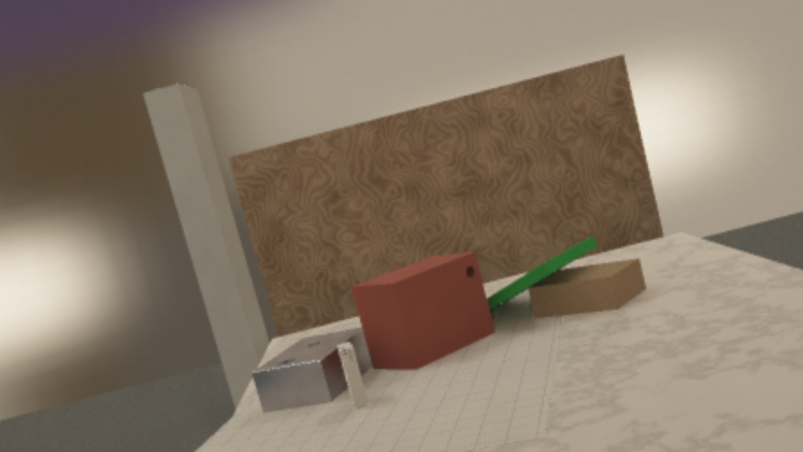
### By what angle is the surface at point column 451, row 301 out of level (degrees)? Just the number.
90

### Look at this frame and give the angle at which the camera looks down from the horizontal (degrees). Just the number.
5

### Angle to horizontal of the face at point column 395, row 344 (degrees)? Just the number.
90

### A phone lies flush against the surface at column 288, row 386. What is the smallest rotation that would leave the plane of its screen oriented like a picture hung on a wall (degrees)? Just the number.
0

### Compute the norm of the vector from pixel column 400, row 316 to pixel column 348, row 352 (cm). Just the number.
11

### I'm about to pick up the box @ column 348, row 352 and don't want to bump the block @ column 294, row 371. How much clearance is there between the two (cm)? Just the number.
3

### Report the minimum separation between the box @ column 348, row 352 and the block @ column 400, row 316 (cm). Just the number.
8

